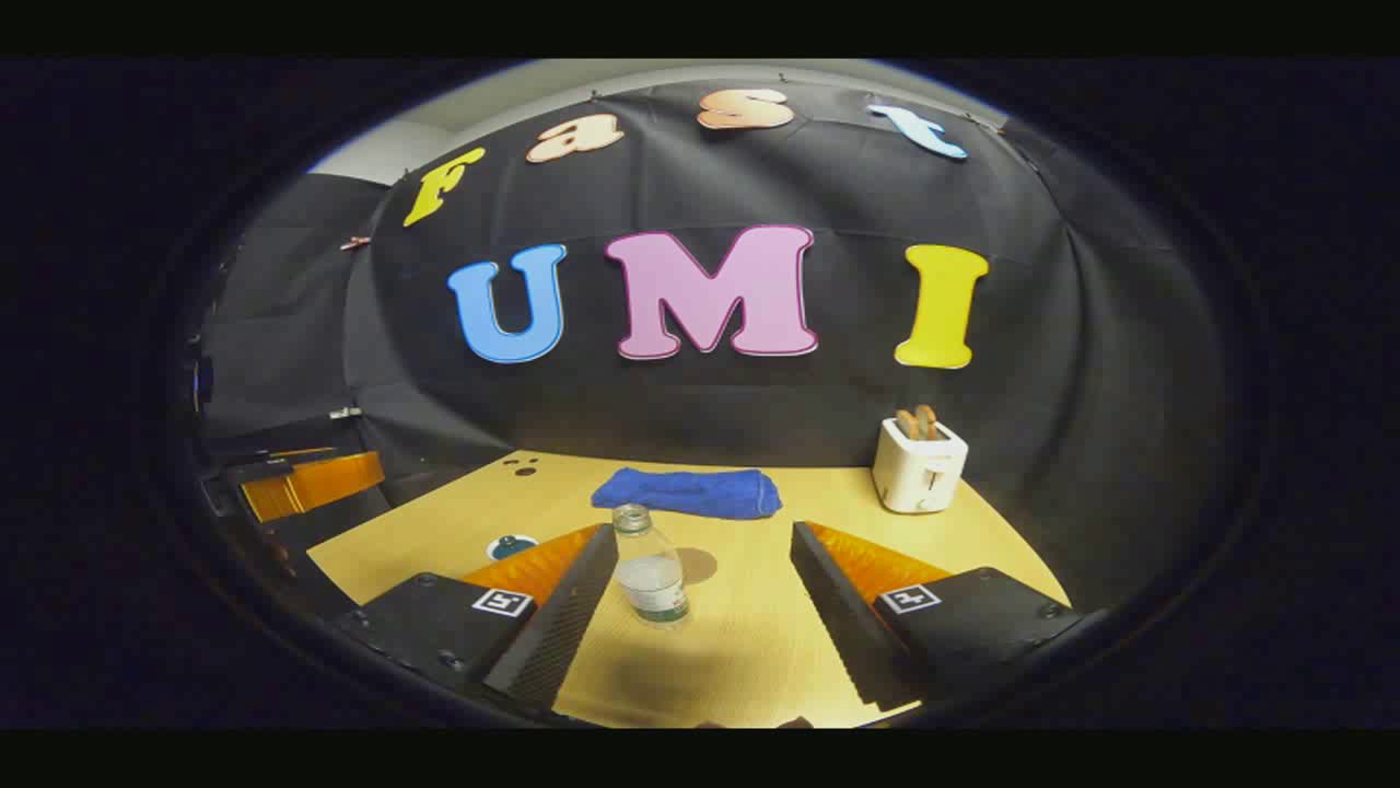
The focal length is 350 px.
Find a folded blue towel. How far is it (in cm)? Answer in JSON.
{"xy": [687, 493], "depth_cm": 63.2}
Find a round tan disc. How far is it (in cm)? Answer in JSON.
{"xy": [697, 564], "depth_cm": 44.2}
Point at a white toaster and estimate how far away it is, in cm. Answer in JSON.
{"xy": [919, 465], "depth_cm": 45.9}
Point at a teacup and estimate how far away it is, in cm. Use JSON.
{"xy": [511, 545], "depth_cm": 44.9}
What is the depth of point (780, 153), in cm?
48.2
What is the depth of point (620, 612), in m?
0.336
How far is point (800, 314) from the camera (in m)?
0.602
